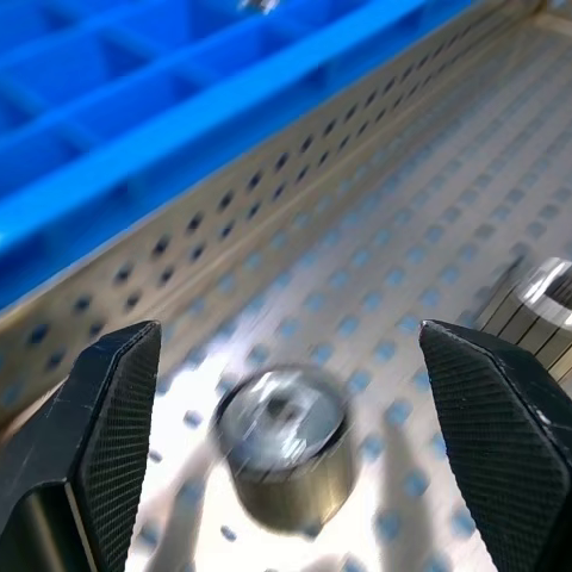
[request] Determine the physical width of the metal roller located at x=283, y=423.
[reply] 1.3 in.
